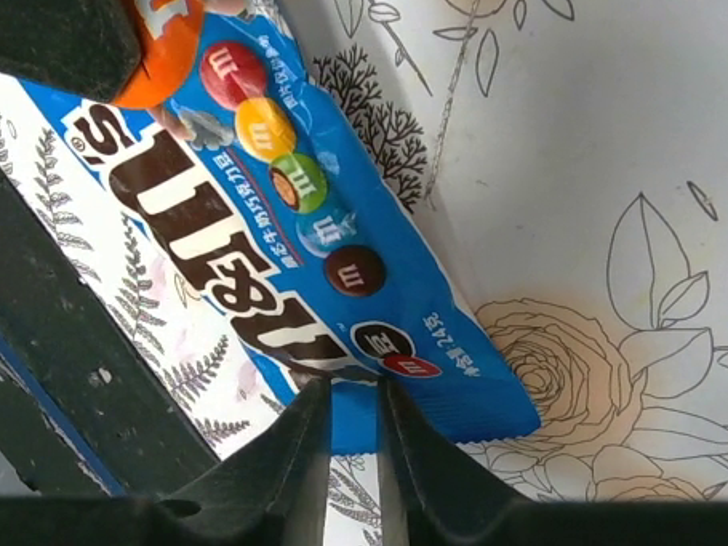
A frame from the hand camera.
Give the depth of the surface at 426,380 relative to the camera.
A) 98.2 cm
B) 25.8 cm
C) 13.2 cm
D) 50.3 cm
C) 13.2 cm

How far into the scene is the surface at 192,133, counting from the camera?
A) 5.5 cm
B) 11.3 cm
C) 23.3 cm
B) 11.3 cm

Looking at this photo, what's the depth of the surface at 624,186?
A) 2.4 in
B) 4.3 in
B) 4.3 in

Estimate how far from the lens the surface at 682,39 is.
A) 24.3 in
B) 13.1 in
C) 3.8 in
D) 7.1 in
C) 3.8 in

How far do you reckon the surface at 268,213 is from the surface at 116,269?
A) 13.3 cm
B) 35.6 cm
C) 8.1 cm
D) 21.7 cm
C) 8.1 cm

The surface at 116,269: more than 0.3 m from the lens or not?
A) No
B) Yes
A) No

